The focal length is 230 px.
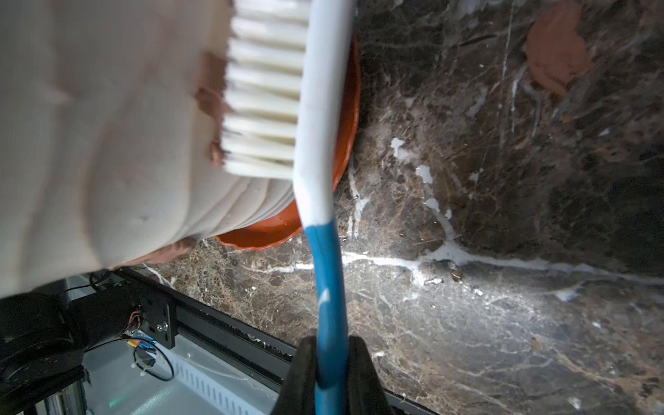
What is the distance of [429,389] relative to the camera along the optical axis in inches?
6.58

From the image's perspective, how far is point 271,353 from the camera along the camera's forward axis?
0.238 metres

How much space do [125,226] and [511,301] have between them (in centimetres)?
18.9

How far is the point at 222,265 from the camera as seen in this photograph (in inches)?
9.94

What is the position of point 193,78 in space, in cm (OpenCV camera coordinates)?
(-3.9, -3.7, 6.7)

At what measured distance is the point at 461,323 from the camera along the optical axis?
0.151 m

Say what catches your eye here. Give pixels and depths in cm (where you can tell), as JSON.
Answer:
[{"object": "brush", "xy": [316, 161]}, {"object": "ceramic pot", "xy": [107, 144], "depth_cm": 5.9}]

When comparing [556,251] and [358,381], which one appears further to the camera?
[556,251]

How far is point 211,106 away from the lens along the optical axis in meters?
0.072

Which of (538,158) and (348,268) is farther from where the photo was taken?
(348,268)

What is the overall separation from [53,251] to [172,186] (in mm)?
33

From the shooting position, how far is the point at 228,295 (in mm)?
255

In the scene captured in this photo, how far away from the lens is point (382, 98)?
154 millimetres

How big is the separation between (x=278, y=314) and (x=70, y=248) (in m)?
0.180

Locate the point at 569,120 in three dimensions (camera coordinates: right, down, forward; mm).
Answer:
(120, -43, 115)

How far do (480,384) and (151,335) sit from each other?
39.7 centimetres

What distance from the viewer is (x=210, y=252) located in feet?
0.849

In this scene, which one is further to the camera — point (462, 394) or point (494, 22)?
point (462, 394)
